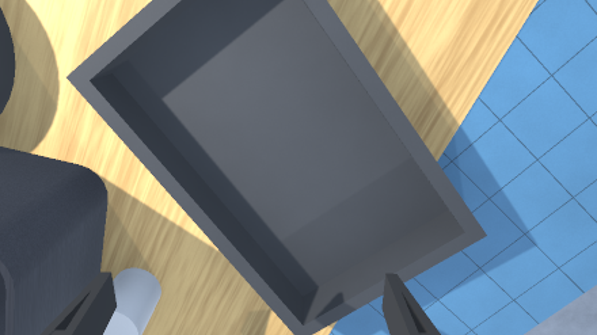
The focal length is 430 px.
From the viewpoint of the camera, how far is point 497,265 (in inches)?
9.24

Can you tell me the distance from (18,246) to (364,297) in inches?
5.90

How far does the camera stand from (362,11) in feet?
0.626

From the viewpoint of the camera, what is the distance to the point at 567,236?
22.9 cm

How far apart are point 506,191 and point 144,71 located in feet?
0.610

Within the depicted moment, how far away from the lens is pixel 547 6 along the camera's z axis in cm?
19.1

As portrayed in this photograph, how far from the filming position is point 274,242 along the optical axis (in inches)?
8.92

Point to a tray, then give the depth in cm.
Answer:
[276, 133], 20.7 cm

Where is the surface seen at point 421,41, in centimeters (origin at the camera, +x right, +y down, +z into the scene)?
(5.5, -5.7, 19.5)

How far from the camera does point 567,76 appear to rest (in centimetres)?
20.1

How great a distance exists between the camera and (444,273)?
0.776 feet

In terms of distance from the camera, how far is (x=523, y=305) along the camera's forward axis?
0.798 ft

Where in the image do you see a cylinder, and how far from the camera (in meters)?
(130,311), 0.208 meters

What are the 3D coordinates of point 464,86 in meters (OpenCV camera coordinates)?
(0.076, -0.038, 0.202)
